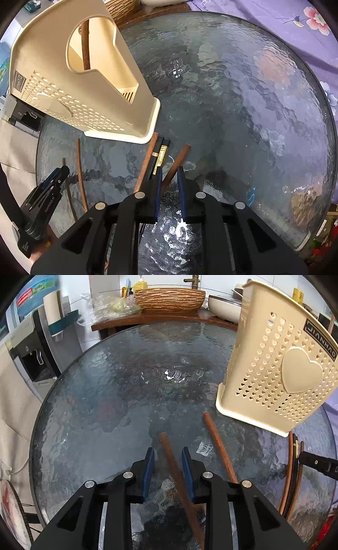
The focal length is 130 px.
deeper of pixel (x=73, y=122) and pixel (x=65, y=89):
Pixel (x=73, y=122)
the brown chopstick at (x=148, y=160) behind pixel (x=255, y=232) (depth):
0.089 meters
pixel (x=271, y=152) observed depth:
0.102 meters
depth at pixel (x=178, y=211):
0.110 meters
